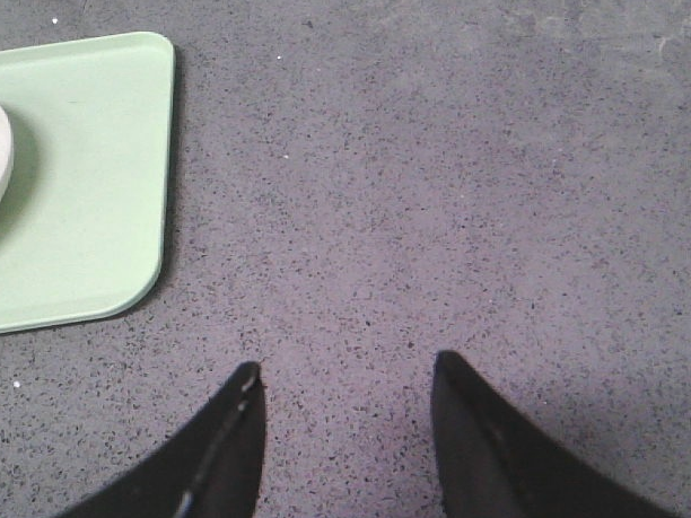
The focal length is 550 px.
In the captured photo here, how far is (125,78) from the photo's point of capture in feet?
1.47

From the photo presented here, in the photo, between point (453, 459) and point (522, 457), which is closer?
point (522, 457)

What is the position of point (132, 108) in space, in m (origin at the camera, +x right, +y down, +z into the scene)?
(-0.164, -0.116, 0.428)

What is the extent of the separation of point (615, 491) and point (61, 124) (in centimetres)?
45.5

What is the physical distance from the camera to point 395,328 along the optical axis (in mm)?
318

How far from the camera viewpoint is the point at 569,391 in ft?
0.96

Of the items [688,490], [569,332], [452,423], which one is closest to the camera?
[452,423]

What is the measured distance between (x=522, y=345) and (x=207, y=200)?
22.2 centimetres

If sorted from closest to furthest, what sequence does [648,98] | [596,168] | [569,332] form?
[569,332]
[596,168]
[648,98]

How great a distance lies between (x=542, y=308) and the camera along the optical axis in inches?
12.49

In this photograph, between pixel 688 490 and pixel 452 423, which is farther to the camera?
pixel 688 490

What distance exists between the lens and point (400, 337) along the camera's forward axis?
1.032ft

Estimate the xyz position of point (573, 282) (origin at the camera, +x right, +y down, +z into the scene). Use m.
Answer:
(0.132, 0.014, 0.324)

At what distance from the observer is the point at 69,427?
30.2cm

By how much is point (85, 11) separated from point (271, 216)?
0.31 meters

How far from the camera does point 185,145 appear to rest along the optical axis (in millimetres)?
408

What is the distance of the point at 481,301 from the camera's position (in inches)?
12.69

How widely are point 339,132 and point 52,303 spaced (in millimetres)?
219

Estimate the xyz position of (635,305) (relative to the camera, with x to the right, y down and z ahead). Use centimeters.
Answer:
(16.1, 2.6, 31.4)

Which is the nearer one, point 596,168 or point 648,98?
point 596,168

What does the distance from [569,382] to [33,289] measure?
318 mm

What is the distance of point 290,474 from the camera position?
281 millimetres

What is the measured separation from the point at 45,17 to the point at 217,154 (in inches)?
10.13
